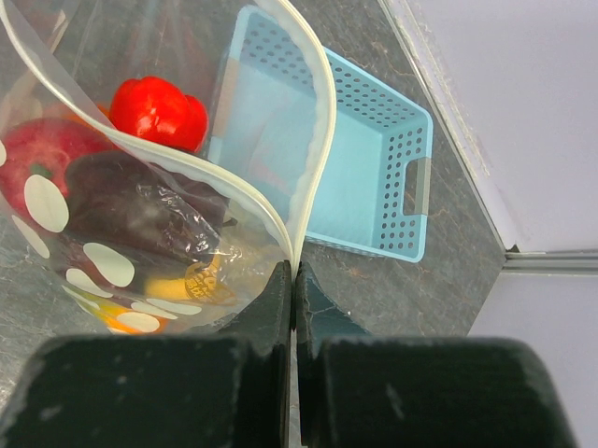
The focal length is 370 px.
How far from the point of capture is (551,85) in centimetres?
55.2

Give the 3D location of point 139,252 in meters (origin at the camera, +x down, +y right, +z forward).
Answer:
(0.013, -0.076, 0.173)

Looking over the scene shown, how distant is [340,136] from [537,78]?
1.089 feet

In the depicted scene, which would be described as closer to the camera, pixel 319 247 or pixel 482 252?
pixel 319 247

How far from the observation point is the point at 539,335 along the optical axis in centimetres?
61.0

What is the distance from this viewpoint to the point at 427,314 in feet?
1.93

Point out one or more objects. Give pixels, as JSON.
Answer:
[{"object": "whitish strip", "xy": [318, 122]}]

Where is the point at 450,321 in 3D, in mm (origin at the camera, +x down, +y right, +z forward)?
(166, 261, 623)

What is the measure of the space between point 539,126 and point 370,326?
0.44 metres

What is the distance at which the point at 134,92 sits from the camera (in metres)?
0.23

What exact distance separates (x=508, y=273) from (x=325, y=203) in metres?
0.51

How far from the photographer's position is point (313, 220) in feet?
1.54

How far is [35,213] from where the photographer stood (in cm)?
17.5

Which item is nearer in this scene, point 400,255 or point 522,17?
point 400,255

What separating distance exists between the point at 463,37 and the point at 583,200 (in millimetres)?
349

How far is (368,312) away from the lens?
51.7cm

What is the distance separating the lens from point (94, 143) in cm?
17.0

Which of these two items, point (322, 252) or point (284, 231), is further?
point (322, 252)
